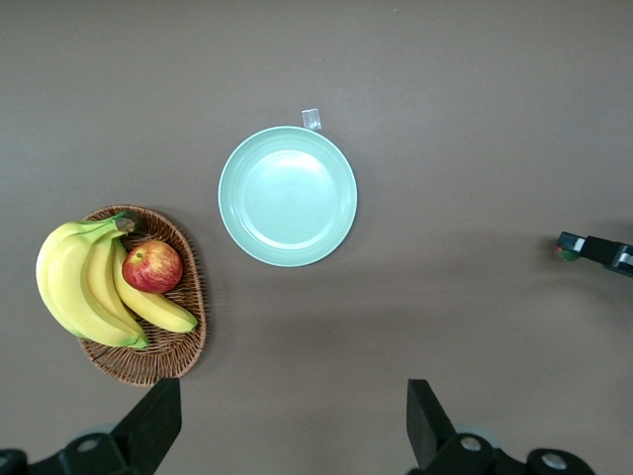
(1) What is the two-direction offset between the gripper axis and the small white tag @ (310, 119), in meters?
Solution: Left by 0.004 m; up by 0.202 m.
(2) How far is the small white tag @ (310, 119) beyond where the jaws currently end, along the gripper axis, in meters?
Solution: ~0.397 m.
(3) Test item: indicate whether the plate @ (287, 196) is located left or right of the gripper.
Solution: Left.
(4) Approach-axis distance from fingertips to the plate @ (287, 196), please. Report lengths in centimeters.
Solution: ~40.2 cm.
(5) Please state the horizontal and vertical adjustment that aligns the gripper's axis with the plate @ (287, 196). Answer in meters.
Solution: Left by 0.037 m; up by 0.093 m.
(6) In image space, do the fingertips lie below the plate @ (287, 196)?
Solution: Yes.
